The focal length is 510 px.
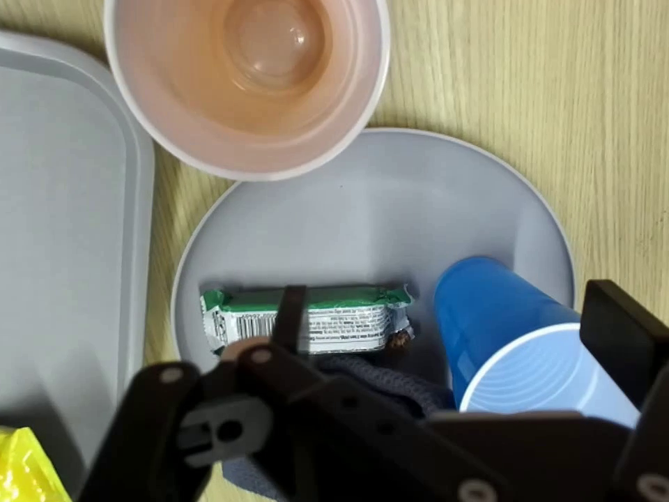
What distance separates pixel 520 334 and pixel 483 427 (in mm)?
149

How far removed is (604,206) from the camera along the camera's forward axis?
12.78 inches

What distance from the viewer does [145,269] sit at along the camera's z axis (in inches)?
12.23

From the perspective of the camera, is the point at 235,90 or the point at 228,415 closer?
the point at 228,415

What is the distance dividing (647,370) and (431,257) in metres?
0.211

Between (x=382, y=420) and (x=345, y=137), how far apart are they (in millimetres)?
118

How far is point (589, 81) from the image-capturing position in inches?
11.50

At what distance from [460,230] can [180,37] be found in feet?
0.647

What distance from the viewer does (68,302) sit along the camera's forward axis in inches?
13.04

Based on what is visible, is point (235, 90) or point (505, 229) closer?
point (235, 90)

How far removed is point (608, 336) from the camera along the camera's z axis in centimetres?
14.0

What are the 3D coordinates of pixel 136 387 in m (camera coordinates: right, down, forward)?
(-0.039, 0.027, 0.103)

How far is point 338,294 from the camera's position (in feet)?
1.064

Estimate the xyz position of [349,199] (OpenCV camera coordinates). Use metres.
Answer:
(0.009, -0.032, 0.313)

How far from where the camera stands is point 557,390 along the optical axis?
28.5 cm

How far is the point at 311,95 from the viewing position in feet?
0.883

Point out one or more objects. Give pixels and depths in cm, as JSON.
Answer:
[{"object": "round grey plate", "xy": [387, 210], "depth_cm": 31.6}, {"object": "green-and-white wrapped bar", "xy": [346, 324], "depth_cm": 31.8}]

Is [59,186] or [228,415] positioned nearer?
[228,415]
